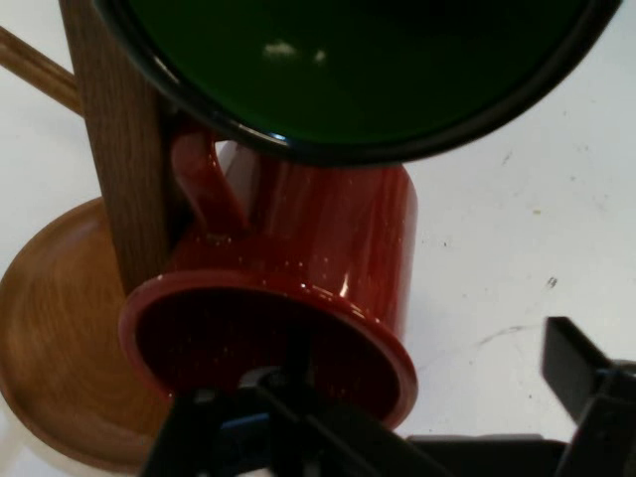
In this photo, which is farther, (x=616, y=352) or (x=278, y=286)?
(x=616, y=352)

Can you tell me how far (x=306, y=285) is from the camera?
0.169 metres

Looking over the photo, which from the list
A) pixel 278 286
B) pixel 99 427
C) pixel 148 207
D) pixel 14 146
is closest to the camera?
pixel 278 286

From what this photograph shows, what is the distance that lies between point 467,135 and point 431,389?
0.684 feet

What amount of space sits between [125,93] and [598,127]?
368 mm

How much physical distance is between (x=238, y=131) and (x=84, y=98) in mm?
65

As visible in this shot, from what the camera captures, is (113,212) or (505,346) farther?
(505,346)

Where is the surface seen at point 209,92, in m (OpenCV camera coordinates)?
(-0.021, -0.028, 0.118)

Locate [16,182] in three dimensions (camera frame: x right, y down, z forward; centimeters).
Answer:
(-16.7, -3.1, 33.7)

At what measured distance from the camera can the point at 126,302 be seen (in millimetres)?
186

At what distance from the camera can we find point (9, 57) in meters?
0.168

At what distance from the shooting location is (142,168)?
0.598ft

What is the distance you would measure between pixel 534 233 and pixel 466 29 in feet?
0.895

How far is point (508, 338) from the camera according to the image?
1.047ft

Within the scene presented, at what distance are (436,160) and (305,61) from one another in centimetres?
27.9

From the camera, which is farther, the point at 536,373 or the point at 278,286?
the point at 536,373

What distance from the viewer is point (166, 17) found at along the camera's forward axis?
112 mm

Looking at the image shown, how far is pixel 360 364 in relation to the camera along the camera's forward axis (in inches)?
8.75

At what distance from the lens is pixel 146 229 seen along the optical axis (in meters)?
0.208

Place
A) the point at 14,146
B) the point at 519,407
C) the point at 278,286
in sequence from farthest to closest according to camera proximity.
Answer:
the point at 14,146 > the point at 519,407 > the point at 278,286

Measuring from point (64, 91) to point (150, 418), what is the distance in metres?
0.148

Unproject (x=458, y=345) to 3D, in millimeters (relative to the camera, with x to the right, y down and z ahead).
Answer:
(73, 56, 313)

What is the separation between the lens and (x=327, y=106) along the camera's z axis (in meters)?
0.122
